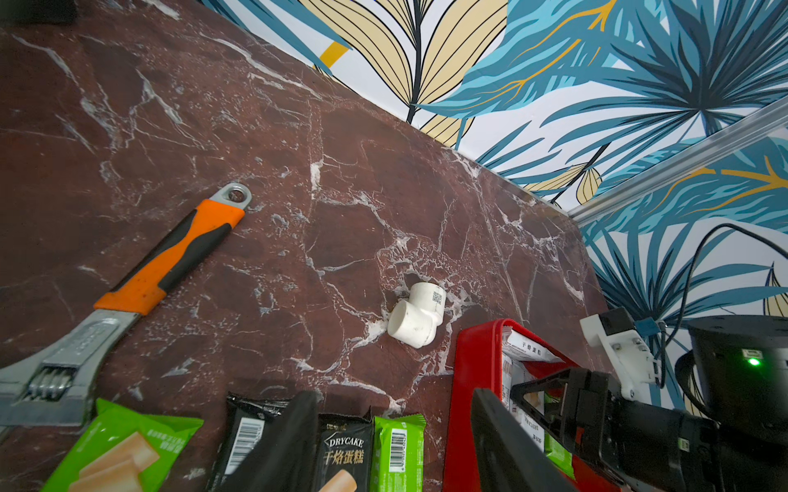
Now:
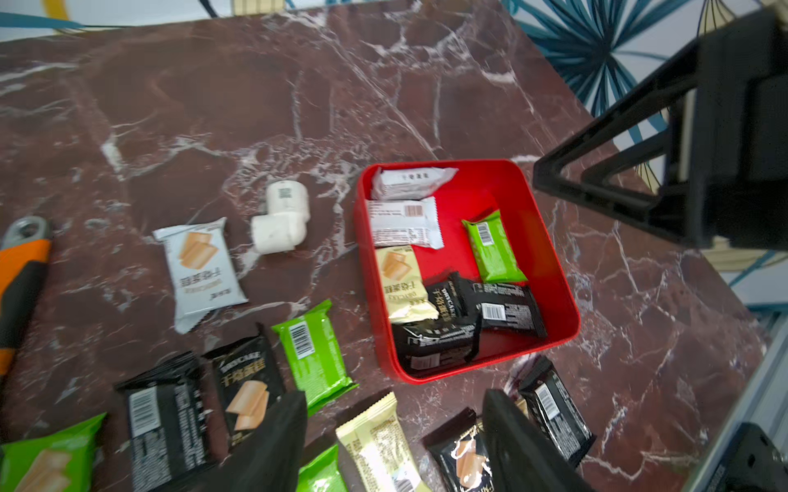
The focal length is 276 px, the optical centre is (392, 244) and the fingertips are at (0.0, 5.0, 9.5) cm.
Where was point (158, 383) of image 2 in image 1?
[265, 418]
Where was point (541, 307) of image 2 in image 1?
out of view
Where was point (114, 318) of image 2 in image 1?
[252, 317]
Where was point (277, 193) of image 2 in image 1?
[432, 294]
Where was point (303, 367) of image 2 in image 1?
[390, 483]
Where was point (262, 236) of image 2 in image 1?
[408, 324]
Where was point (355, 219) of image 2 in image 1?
[458, 345]
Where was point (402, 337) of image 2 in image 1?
out of view
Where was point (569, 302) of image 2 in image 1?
out of view
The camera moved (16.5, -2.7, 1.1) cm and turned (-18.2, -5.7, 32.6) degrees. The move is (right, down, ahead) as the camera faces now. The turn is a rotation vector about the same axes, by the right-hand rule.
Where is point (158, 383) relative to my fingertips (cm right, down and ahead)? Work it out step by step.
Same point in image 1: (265, 418)
Lens distortion: small
Corrected for the turn = (265, 418) rotated by (18.2, 5.7, -32.6) degrees = (383, 340)
Shift in x = 383 - 158 = 225 px
Pixels from centre = 383 - 392 = -9 px
Depth = (focal length · move right - pixels from centre · move ahead) / shift = (276 · 16.5 - (-9) · 1.1) / 225 = (4554 - (-9.9)) / 225 = 4563.9 / 225 = 20.3 cm
Right of the camera ≈ -17.3 cm
Down from the camera ≈ 9.6 cm
From the fingertips = (right, down, depth) - fingertips = (-17.3, 9.6, 20.3) - (0.0, 5.0, 9.5) = (-17.3, 4.6, 10.8) cm
Would the fingertips close on that exact spot? no
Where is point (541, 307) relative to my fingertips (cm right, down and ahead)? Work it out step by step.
Same point in image 1: out of view, so can't triangulate
Depth ≈ 29.6 cm
Right of the camera ≈ 15.9 cm
Down from the camera ≈ 6.3 cm
From the fingertips = (right, down, depth) - fingertips = (15.9, 6.3, 29.6) - (0.0, 5.0, 9.5) = (15.9, 1.3, 20.1) cm
Would the fingertips close on that exact spot? no
